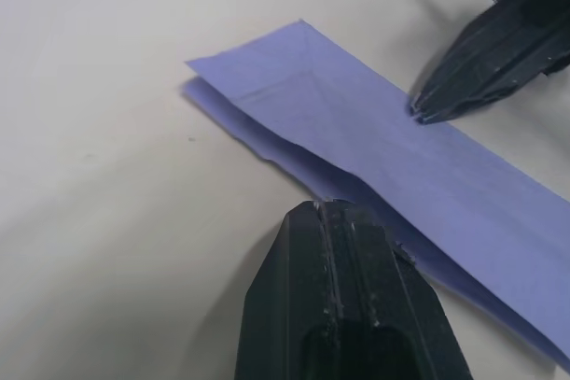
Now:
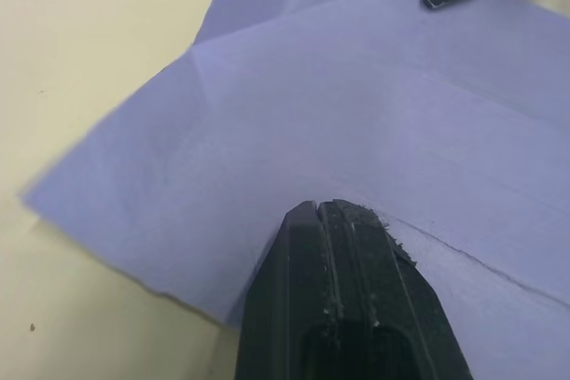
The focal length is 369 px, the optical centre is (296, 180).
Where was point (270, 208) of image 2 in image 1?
[381, 122]
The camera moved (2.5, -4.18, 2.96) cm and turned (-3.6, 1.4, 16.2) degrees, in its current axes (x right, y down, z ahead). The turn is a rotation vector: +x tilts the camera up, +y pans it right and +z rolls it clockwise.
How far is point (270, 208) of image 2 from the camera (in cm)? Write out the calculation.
Same point in image 1: (381, 122)
Lens distortion: small
Corrected for the turn = (381, 122) rotated by (3.6, -1.4, -16.2) degrees = (350, 78)
Shift in y = 78 - 208 = -130 px
Pixels from centre = 78 - 180 = -102 px
Depth = (focal length * move down - pixels from centre * move ahead) / shift = (369 * (-4.18) - (-102) * 2.96) / (-130) = (-1542.42 - (-301.92)) / (-130) = -1240.5 / (-130) = 9.5 cm
